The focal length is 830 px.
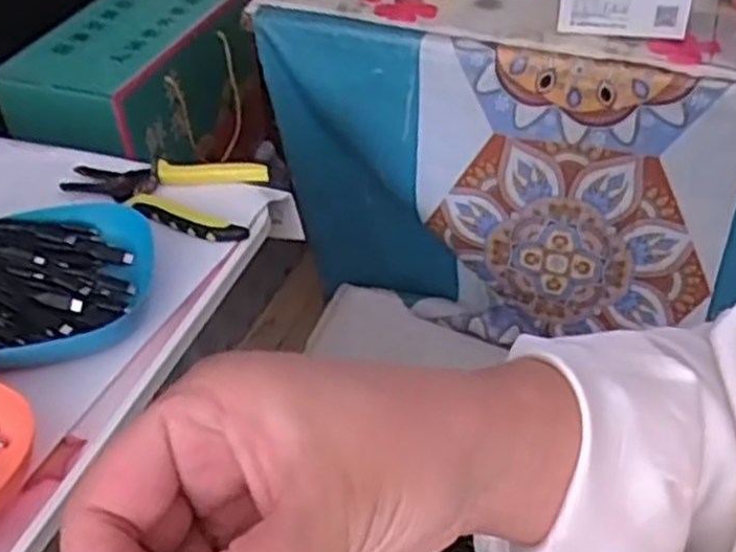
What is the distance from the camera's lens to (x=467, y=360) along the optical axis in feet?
3.369

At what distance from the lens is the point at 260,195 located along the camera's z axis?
635mm

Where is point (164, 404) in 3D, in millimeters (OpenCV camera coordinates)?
(-52, 33, 213)

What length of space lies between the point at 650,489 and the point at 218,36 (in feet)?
2.842

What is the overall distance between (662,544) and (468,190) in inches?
23.84

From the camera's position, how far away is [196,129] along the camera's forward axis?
102.8 cm

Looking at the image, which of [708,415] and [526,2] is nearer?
[708,415]

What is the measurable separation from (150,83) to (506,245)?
435 mm

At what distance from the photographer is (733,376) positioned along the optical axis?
32.6 centimetres

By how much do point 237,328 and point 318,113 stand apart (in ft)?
1.594

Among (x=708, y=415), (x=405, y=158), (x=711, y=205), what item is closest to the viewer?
(x=708, y=415)

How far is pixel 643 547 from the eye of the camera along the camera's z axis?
28.7cm

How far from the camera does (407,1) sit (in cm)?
84.4

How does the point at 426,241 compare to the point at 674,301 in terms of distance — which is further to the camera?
the point at 426,241

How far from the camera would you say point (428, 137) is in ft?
2.789

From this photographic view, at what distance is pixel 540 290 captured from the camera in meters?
0.908

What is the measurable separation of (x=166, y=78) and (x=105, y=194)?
1.171ft

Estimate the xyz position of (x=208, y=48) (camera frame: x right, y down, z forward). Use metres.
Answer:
(-0.193, -0.276, 1.010)

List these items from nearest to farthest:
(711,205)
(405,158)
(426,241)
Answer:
(711,205) → (405,158) → (426,241)

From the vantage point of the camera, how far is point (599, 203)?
0.828 meters

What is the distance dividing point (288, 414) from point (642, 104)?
0.627 m

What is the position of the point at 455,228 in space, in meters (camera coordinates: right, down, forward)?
(0.096, -0.051, 0.897)

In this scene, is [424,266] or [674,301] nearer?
[674,301]
